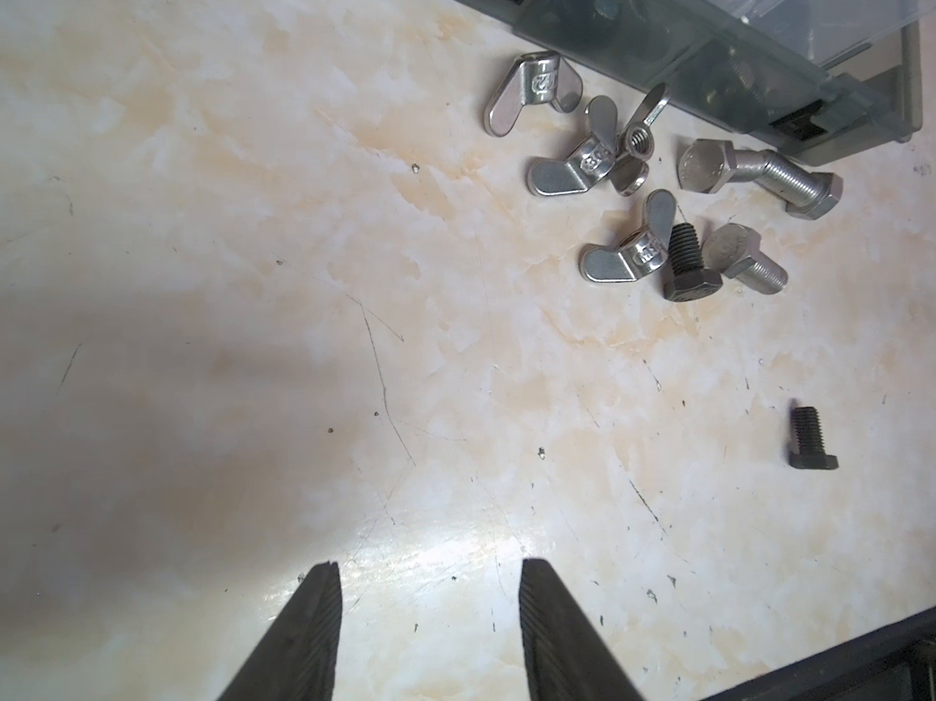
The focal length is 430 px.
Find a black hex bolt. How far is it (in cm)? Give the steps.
Location: (811, 456)
Edges: (813, 407), (813, 468)
Span in the image = 468 − 407 = 61 px
True span ≈ 3.2 cm
Depth = focal length × true span ÷ span in the image = 430 × 3.2 ÷ 61 = 22.6 cm
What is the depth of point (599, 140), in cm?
19.2
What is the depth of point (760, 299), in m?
0.249
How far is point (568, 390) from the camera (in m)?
0.195
